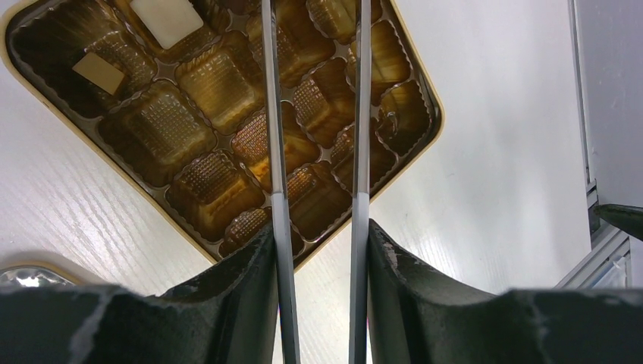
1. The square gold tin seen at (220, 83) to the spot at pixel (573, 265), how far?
0.536 m
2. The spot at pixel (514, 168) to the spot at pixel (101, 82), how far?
0.386 m
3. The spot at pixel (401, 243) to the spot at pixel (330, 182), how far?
0.128 m
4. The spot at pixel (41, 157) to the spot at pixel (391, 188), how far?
0.249 m
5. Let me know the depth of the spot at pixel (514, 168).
Roughly 0.368 m from the viewpoint.
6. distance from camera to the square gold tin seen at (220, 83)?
0.204 m or so.
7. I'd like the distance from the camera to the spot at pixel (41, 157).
Estimated at 0.184 m.
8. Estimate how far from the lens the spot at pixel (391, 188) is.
0.297 m, roughly.
